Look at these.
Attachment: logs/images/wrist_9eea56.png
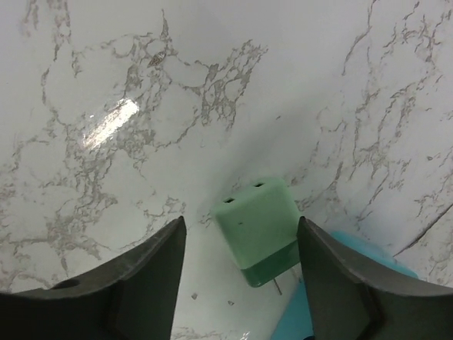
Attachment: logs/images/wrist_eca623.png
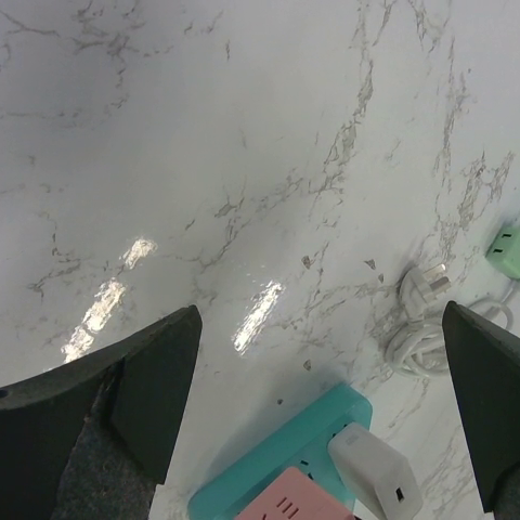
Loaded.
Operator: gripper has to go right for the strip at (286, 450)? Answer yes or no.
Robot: No.
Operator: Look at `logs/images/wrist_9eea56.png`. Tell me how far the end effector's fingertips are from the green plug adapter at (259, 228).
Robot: Looks like 0.4 inches.
